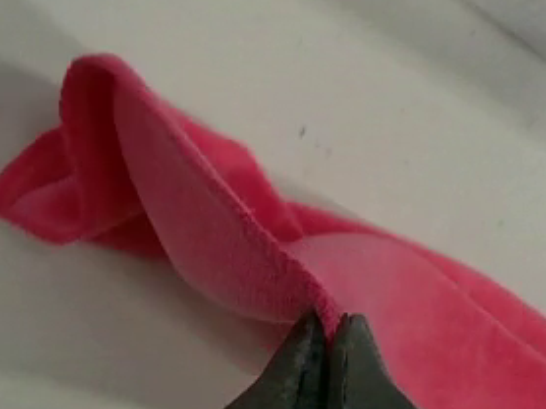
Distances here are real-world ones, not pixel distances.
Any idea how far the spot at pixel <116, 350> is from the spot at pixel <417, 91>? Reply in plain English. Close to 19.9 centimetres.
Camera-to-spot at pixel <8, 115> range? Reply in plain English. I'd say 27.4 centimetres.
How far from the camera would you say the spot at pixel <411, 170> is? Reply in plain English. It's 39.5 centimetres away.
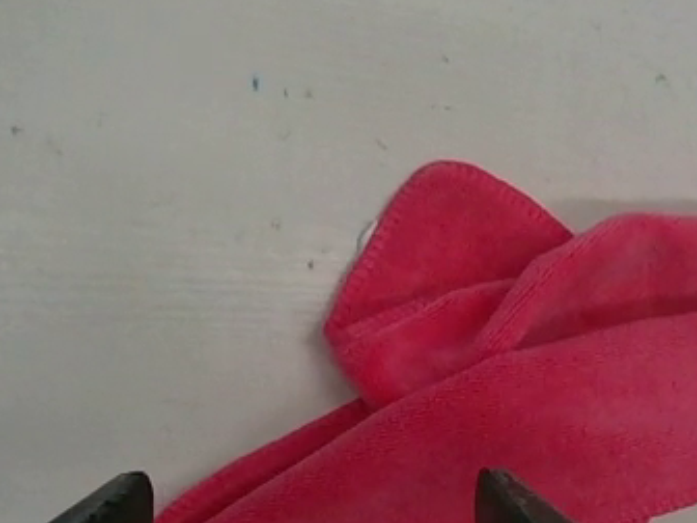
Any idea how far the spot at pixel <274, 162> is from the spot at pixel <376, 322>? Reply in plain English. Close to 6.4 centimetres.
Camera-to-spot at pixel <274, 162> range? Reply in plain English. I'd say 27.6 centimetres.
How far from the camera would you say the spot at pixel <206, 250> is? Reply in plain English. It's 26.7 centimetres away.
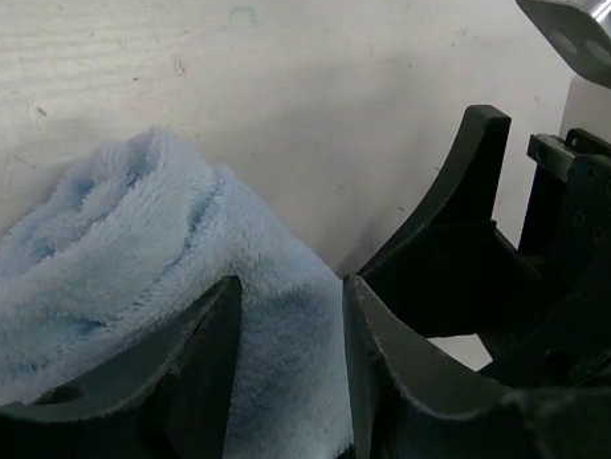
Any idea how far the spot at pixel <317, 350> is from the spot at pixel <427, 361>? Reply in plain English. Close to 7.0 centimetres.
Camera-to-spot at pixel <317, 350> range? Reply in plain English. I'd say 15.4 centimetres.
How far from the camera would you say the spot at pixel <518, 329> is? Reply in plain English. It's 19.7 centimetres away.
